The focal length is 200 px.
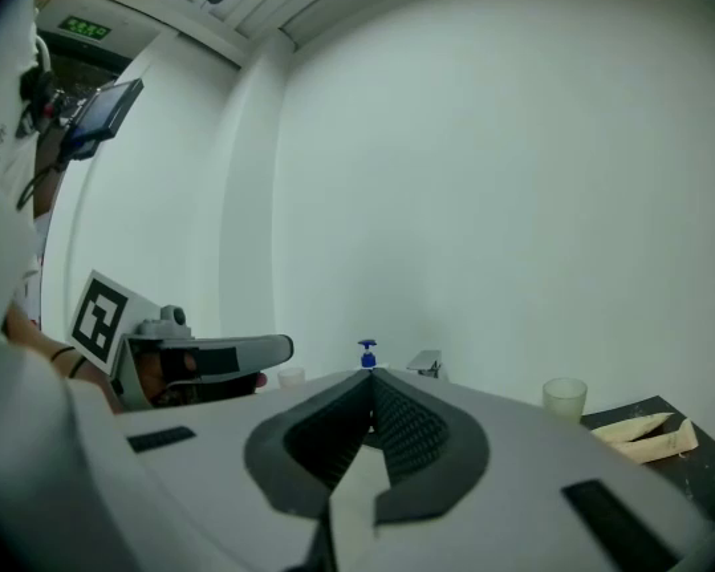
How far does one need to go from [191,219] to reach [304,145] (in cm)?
57.4

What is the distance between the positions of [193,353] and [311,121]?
0.870m

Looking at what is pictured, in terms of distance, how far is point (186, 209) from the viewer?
67.9 cm

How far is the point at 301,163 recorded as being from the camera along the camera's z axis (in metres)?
0.653

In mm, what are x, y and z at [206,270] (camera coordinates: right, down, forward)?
(-523, -48, 604)

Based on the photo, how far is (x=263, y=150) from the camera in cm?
69.4

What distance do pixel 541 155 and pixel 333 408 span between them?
0.565 m

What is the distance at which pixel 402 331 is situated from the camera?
1.534ft

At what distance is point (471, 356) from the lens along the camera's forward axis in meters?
0.383

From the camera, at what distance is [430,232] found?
428mm

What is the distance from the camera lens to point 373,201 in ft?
1.656

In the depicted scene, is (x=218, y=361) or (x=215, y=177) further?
(x=215, y=177)

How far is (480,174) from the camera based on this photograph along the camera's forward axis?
14.18 inches

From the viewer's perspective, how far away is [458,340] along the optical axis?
39.9 cm

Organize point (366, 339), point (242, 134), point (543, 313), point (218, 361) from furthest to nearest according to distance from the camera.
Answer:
1. point (242, 134)
2. point (366, 339)
3. point (543, 313)
4. point (218, 361)

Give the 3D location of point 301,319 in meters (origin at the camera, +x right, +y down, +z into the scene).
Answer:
(-0.180, 0.108, 0.636)

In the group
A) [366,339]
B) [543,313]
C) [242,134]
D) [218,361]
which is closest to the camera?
[218,361]

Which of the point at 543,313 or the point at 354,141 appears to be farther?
the point at 354,141

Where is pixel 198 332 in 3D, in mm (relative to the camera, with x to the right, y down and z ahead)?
(-599, 182, 645)

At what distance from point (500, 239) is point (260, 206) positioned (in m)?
0.776

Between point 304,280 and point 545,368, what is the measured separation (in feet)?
2.196

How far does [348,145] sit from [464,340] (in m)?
0.642
